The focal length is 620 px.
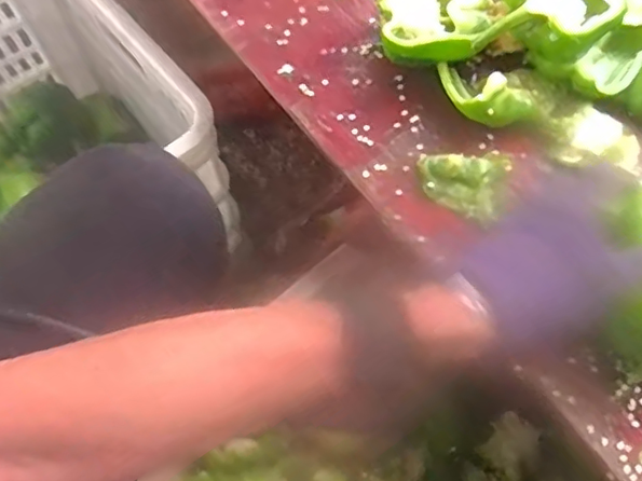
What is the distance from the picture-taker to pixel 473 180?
425 mm

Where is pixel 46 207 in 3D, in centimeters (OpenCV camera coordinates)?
(-13.9, -1.7, 34.9)

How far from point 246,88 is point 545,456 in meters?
0.63

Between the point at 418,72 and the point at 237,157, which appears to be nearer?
the point at 418,72

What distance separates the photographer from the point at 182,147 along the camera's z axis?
0.56m

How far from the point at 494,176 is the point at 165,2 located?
0.83m

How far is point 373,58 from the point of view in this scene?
493 millimetres

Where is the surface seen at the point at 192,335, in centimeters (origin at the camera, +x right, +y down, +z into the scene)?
(-5.3, 4.1, 27.7)

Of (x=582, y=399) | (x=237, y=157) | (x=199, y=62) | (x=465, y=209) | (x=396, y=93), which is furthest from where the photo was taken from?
(x=199, y=62)

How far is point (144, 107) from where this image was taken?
2.729ft

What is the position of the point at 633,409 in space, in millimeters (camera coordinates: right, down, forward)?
(184, 100, 343)

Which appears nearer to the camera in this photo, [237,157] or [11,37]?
[11,37]

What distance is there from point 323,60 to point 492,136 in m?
0.15

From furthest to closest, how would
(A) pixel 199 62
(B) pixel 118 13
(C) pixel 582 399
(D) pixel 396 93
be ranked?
(A) pixel 199 62 > (B) pixel 118 13 > (D) pixel 396 93 > (C) pixel 582 399

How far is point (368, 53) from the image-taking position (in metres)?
0.49

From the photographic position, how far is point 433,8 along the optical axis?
0.46 meters

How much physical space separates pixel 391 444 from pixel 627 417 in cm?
19.9

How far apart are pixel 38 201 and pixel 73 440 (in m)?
0.14

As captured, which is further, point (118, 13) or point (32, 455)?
point (118, 13)

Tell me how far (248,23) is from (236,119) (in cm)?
37.3

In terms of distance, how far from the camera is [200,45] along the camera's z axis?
1.08 m

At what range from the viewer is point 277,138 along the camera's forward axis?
0.89 meters

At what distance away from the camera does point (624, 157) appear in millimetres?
389
